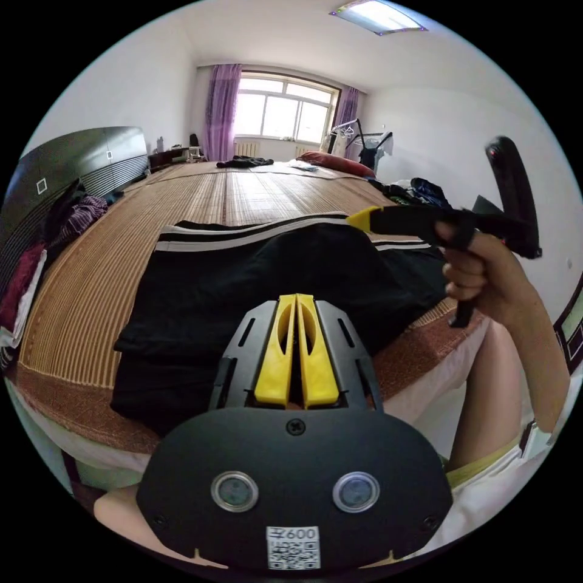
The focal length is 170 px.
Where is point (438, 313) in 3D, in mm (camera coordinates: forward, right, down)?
(328, 345, 36)

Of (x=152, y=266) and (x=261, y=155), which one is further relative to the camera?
(x=261, y=155)

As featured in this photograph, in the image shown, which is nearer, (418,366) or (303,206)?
(418,366)

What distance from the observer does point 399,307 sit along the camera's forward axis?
26.8cm

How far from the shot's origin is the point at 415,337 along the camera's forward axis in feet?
0.884

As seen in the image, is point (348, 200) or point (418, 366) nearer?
point (418, 366)

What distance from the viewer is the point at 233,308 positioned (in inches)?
8.00

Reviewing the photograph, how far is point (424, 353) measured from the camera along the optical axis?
0.249 meters

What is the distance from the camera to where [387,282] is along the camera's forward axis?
1.046 feet

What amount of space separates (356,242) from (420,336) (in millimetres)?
229

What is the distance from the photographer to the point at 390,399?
0.644 feet

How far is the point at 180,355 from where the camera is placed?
155mm

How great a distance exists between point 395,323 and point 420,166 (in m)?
4.524

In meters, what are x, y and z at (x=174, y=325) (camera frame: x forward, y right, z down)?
(0.177, -0.147, 0.032)

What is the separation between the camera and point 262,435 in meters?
0.044

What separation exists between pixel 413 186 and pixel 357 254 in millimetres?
1339

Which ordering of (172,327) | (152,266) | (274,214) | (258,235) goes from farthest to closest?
(274,214), (258,235), (152,266), (172,327)

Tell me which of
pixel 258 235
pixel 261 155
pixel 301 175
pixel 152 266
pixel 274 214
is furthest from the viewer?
pixel 261 155

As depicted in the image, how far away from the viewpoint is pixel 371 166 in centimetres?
298.6

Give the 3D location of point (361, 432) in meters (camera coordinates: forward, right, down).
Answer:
(0.044, 0.022, 0.044)

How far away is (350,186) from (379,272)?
1120 millimetres

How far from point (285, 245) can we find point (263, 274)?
8.0 cm

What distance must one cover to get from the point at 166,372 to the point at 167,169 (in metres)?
2.381
